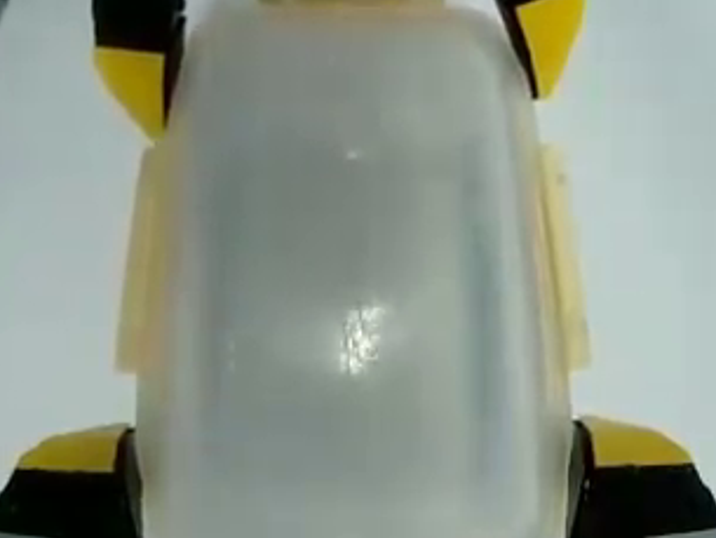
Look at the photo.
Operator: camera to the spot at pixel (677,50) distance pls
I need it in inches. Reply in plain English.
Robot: Relative to the camera, the spot at pixel (677,50) sits at a depth of 9.0 in.
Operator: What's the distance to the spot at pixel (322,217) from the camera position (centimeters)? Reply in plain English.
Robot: In this image, the depth of the spot at pixel (322,217) is roughly 14.9 cm.
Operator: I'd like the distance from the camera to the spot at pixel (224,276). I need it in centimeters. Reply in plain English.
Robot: The estimated depth of the spot at pixel (224,276) from the camera is 14.4 cm.
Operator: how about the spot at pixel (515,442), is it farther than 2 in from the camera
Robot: yes
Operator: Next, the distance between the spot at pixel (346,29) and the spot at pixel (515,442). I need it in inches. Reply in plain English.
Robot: The straight-line distance between the spot at pixel (346,29) and the spot at pixel (515,442) is 5.7 in.
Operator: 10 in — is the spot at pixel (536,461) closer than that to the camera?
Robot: yes
